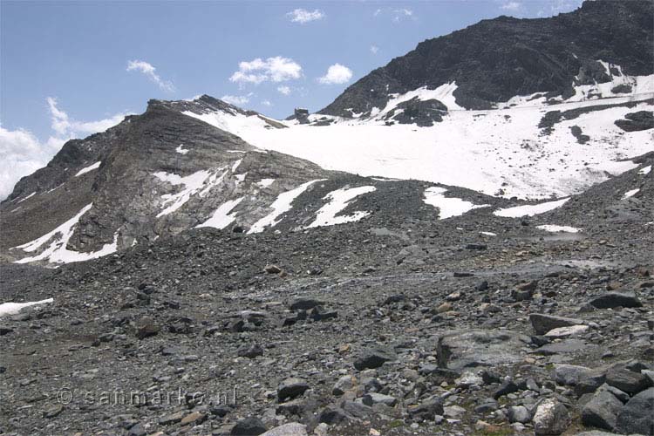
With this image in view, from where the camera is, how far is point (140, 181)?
179 ft

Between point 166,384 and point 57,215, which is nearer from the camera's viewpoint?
point 166,384

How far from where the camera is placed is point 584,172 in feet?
172

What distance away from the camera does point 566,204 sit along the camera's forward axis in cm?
2853

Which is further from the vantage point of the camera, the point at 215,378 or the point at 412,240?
the point at 412,240

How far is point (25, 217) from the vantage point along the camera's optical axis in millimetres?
69500

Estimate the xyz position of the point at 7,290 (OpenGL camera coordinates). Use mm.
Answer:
(-15904, -3624, -25328)

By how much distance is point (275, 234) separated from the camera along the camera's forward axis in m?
25.9

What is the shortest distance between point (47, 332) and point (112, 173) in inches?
1895

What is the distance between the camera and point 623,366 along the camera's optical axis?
239 inches

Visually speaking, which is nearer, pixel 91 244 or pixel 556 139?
pixel 91 244

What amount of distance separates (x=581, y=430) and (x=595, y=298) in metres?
5.12

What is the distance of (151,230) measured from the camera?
47.0m

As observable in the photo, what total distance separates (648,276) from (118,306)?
15.5 metres

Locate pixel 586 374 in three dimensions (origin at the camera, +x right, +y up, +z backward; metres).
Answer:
(3.23, -1.95, -6.33)

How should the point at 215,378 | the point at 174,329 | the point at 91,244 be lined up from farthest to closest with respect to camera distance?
the point at 91,244 → the point at 174,329 → the point at 215,378

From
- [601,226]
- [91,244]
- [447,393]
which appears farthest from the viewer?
[91,244]

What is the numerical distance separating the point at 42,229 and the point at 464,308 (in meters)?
61.2

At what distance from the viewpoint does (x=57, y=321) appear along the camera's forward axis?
53.2 feet

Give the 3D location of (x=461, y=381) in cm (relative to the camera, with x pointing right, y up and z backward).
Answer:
(185, -224, -698)

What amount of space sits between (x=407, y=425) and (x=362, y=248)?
15.9 meters

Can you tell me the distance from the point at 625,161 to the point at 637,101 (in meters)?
31.2

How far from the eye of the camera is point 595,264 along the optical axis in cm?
1555
